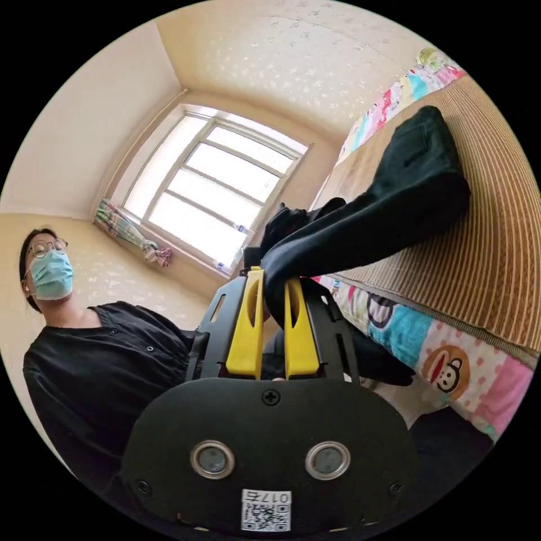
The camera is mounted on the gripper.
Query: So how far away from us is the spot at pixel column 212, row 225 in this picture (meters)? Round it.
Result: I'd say 1.5 meters.
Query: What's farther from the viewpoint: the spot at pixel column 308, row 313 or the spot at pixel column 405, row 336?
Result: The spot at pixel column 405, row 336.
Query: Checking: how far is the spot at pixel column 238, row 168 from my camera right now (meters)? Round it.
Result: I'd estimate 1.4 meters.
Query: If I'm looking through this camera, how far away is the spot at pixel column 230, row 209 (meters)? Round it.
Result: Approximately 1.5 meters.
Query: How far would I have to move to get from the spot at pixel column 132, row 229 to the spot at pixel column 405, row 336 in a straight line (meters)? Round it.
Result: Estimated: 2.1 meters.
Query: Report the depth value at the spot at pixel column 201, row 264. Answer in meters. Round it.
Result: I'd say 1.5 meters.
